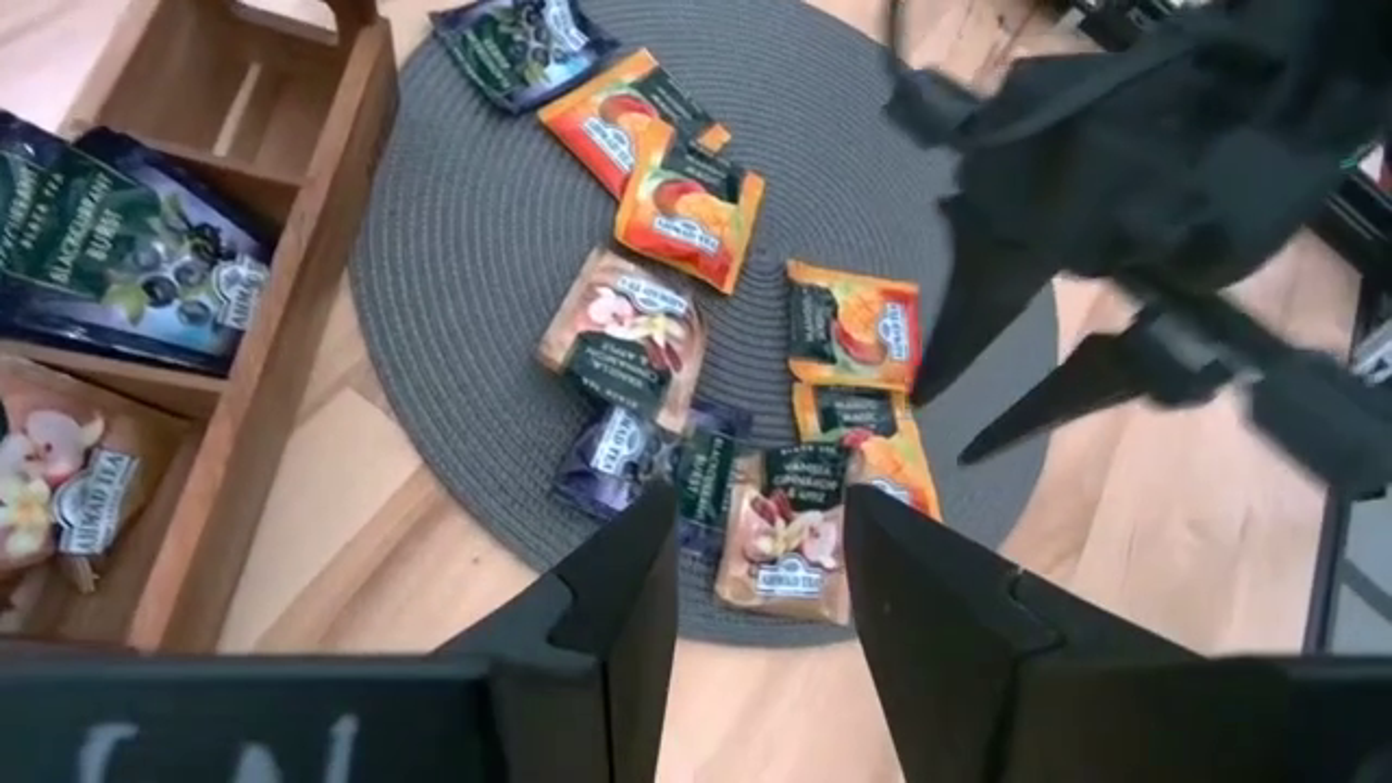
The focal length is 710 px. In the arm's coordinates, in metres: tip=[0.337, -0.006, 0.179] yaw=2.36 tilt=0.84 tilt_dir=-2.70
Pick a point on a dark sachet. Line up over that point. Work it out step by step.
Dark sachet: pixel (525, 44)
Going straight down, the gripper lands at: (555, 637)
Offset right in the picture ≈ -0.044 m
Offset up in the picture ≈ 0.267 m
Picture right, in the arm's axes = (cos(yaw), sin(yaw)) = (cos(2.36), sin(2.36)) = (-0.710, 0.704)
Picture up, in the arm's axes = (-sin(yaw), cos(yaw)) = (-0.704, -0.710)
Move = offset right × picture right + offset up × picture up = -0.044 × (-0.710, 0.704) + 0.267 × (-0.704, -0.710) = (-0.157, -0.221) m
New position = tip + move = (0.337, -0.006) + (-0.157, -0.221) = (0.180, -0.227) m
Length of the move = √((-0.157)² + (-0.221)²) = 0.271 m
Lined up to begin with (within 0.02 m)? 0.271 ≥ 0.02, so no
